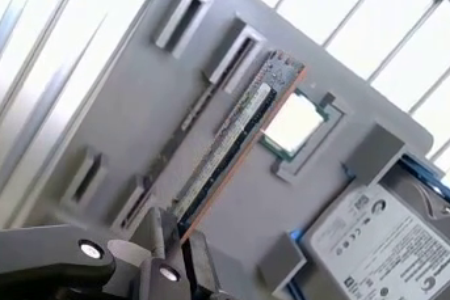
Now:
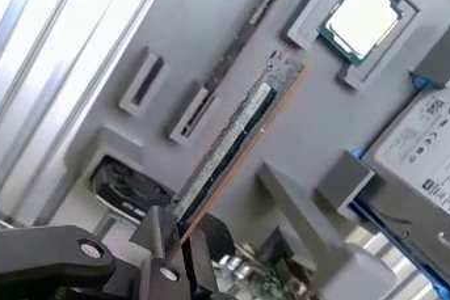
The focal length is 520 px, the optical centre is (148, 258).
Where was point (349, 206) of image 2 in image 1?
[285, 287]
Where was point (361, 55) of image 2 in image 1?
[291, 153]
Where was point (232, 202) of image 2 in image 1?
hidden
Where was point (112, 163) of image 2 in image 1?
hidden
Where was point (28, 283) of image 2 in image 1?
on the gripper
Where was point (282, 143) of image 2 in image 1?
[222, 227]
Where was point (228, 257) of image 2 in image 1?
out of view
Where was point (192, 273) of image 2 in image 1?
on the gripper
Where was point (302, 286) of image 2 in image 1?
out of view
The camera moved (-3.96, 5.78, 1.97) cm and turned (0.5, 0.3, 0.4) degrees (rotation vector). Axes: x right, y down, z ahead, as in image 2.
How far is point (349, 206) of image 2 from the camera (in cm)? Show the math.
In image 1: (285, 287)
Lens distortion: small
Without the rotation = (285, 287) rotated by (-0.5, -0.3, -0.4) degrees = (282, 291)
Parallax in y = 291 - 206 = 85 px
Pixels from centre = 291 - 258 = 33 px
Depth = (focal length * move down - pixels from centre * move ahead) / parallax = (520 * 5.78 - 33 * 1.97) / 85 = (3005.6 - 65.01) / 85 = 2940.59 / 85 = 34.6 cm
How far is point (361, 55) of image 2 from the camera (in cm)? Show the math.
In image 1: (291, 153)
Lens distortion: small
Without the rotation = (291, 153) rotated by (-0.5, -0.3, -0.4) degrees = (287, 157)
Parallax in y = 157 - 55 = 102 px
Pixels from centre = 157 - 258 = -101 px
Depth = (focal length * move down - pixels from centre * move ahead) / parallax = (520 * 5.78 - (-101) * 1.97) / 102 = (3005.6 - (-198.97)) / 102 = 3204.57 / 102 = 31.4 cm
